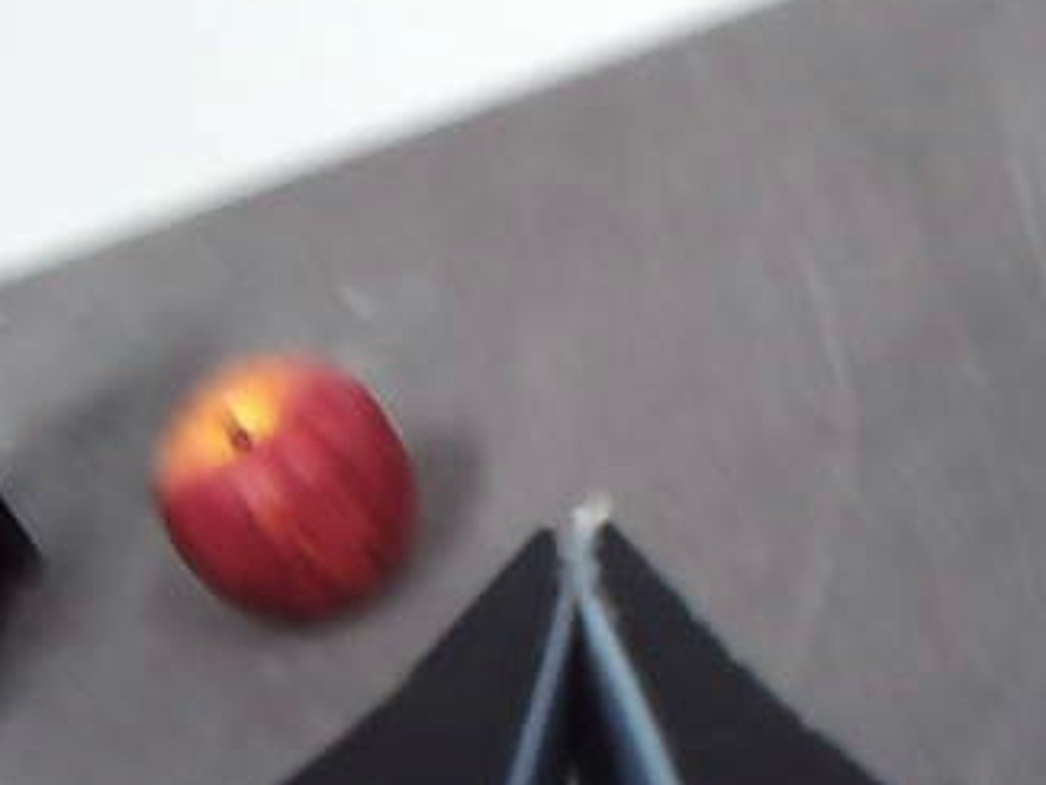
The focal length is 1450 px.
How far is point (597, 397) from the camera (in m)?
0.501
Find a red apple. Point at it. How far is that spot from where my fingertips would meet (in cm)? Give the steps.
Where the fingertips would meet: at (581, 561), depth ~ 13.4 cm
Red apple: at (281, 461), depth ~ 41.7 cm
Forward = object depth - fingertip depth = 41.7 - 13.4 = 28.3 cm
Right of the fingertips ~ -8.7 cm
Down from the fingertips ~ 2.6 cm
Distance = sqrt(forward**2 + right**2 + down**2) = sqrt(28.3**2 + (-8.7)**2 + 2.6**2) = 29.7 cm
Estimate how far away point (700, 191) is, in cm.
60.9
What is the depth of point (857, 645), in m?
0.360
